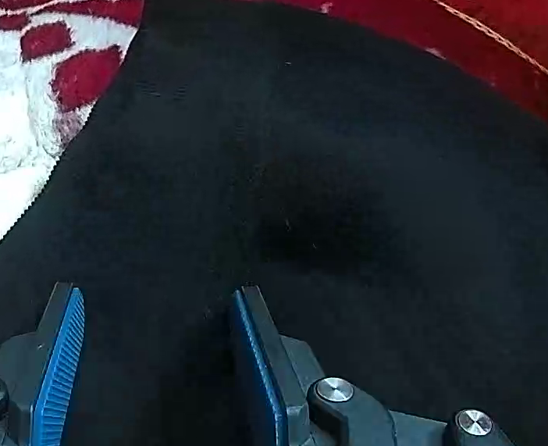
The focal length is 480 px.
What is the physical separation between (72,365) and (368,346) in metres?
0.077

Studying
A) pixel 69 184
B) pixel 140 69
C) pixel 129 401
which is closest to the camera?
pixel 129 401

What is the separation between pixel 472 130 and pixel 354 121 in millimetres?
53

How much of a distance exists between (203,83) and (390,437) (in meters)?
0.126

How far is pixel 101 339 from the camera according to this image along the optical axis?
4.55 inches

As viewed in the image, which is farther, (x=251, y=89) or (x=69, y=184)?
(x=251, y=89)

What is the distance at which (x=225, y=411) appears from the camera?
0.374 ft

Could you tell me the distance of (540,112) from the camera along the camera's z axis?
0.784ft

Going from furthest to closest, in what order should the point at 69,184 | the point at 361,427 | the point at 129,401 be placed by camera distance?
the point at 69,184, the point at 129,401, the point at 361,427

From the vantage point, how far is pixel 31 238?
125mm

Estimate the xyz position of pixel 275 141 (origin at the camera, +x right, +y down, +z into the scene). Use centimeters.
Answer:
(0.1, -2.5, 14.8)

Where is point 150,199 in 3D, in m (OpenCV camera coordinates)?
(-0.036, -0.007, 0.135)

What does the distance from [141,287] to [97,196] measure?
3.2 cm

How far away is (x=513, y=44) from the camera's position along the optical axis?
0.265 meters

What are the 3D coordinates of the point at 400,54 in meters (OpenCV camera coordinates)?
(0.054, -0.067, 0.185)

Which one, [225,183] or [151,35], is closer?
[225,183]

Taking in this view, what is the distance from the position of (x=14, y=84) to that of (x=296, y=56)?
10.8 cm

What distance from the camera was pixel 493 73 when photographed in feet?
0.776

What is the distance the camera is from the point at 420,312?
0.443 feet

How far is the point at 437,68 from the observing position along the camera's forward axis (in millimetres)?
186

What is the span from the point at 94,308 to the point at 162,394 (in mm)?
29

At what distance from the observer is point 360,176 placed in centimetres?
14.7

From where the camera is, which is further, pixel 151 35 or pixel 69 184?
pixel 151 35
